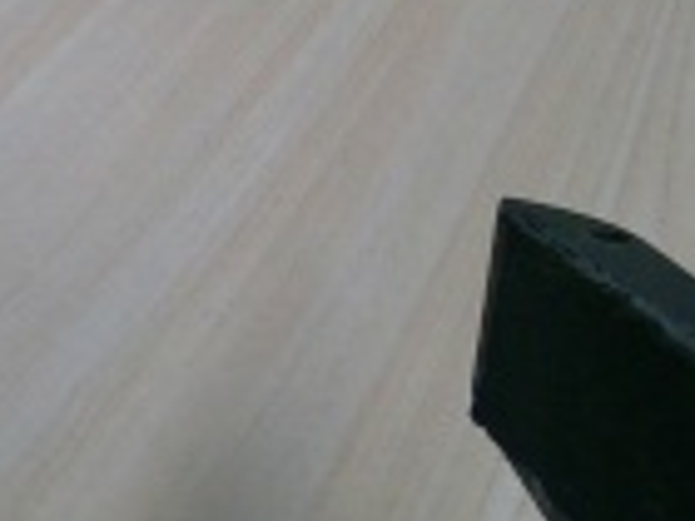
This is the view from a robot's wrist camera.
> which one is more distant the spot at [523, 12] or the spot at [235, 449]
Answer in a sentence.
The spot at [523, 12] is further.
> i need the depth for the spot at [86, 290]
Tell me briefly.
About 17.5 cm.
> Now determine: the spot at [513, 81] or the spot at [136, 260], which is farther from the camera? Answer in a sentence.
That would be the spot at [513, 81].
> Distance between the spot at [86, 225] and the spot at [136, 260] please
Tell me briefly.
Best guess: 1.1 cm.
